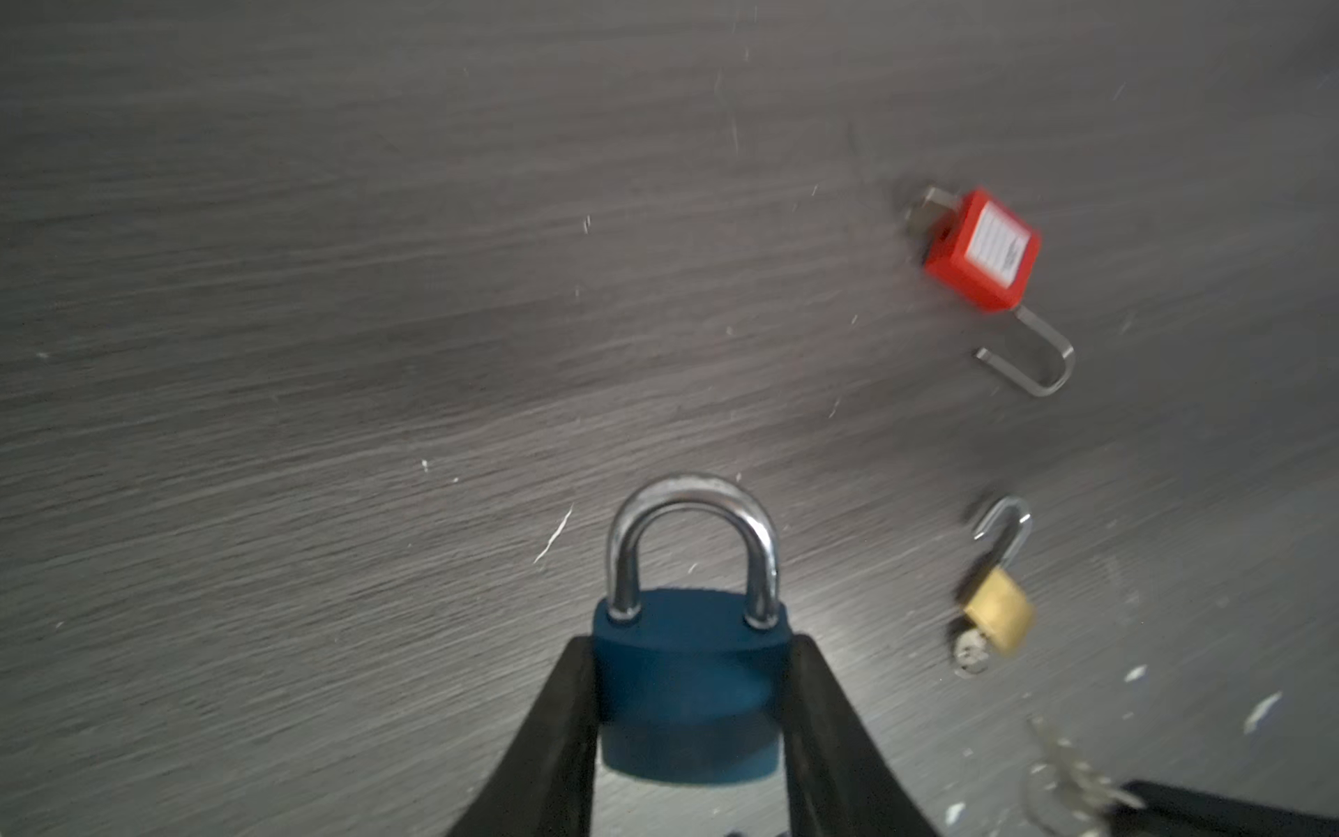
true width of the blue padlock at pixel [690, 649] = 3.6 cm.
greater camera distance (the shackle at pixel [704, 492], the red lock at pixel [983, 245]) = The red lock.
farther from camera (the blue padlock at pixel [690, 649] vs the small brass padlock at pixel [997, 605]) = The small brass padlock.
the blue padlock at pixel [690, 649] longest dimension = 5.5 cm.
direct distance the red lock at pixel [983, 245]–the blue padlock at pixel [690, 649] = 23.7 cm.
